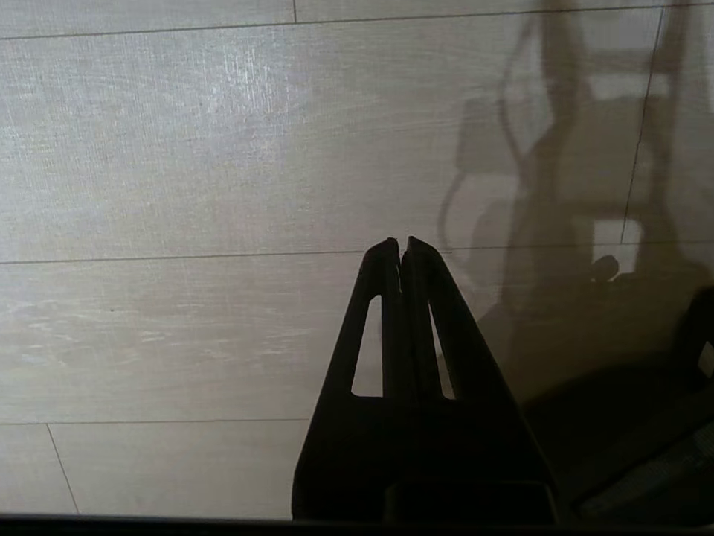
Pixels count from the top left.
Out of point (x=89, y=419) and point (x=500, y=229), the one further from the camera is point (x=89, y=419).
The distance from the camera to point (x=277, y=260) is 46.8 centimetres.
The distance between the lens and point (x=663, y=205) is 43.5 centimetres.
